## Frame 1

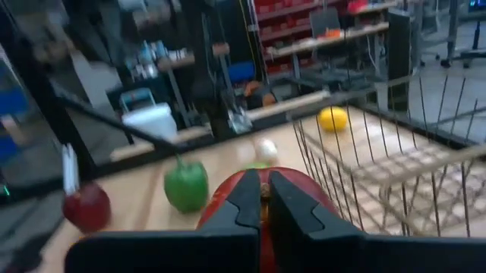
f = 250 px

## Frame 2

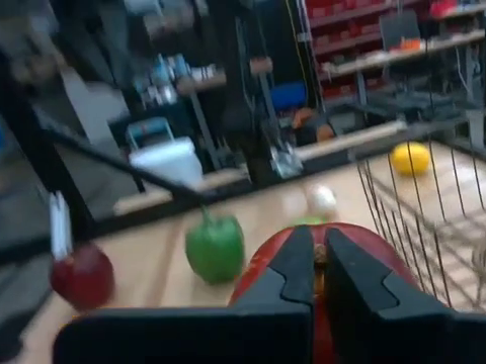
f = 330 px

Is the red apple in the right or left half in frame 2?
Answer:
Left
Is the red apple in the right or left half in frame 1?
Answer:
Left
